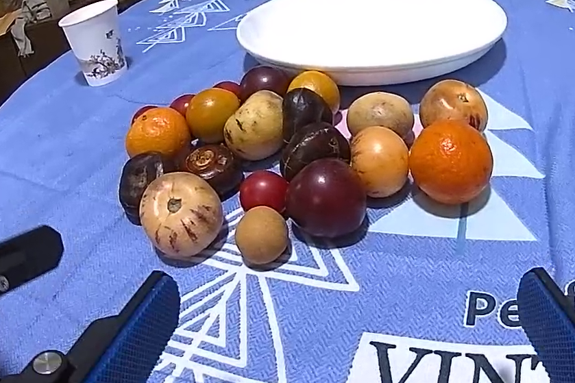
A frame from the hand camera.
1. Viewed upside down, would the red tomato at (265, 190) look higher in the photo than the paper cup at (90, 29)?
Yes
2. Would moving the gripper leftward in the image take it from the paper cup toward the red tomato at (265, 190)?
No
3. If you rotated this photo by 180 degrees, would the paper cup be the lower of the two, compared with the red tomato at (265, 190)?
Yes
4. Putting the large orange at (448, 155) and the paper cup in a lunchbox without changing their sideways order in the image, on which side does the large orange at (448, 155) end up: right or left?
Right
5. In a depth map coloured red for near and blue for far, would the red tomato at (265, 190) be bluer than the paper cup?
No
